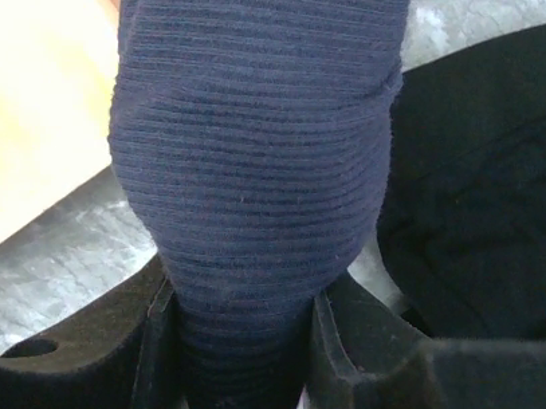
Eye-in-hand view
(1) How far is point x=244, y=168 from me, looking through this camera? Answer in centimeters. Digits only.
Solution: 8.8
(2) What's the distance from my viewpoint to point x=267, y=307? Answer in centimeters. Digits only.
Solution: 9.8
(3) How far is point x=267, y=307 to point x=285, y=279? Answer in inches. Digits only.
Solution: 0.2
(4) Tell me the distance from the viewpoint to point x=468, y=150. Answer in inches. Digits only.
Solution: 8.7
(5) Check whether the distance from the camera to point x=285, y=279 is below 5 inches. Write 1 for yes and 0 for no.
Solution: 1
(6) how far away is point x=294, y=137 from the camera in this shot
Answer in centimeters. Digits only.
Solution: 8.7
